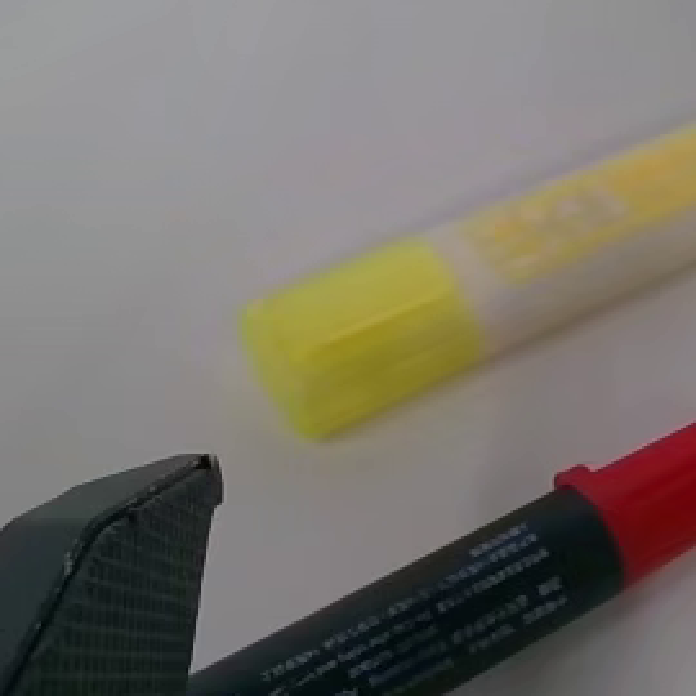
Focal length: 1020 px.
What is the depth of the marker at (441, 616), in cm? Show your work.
Physical span: about 1.7 cm
Endpoints: (413, 566), (476, 676)
Span in the image = sqrt((476 - 413)^2 + (676 - 566)^2) = 127 px
Distance from the camera = focal length * physical span / span in the image = 1020 * 1.7 / 127 = 13.7 cm
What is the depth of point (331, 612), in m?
0.134
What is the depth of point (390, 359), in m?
0.164
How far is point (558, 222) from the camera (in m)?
0.179
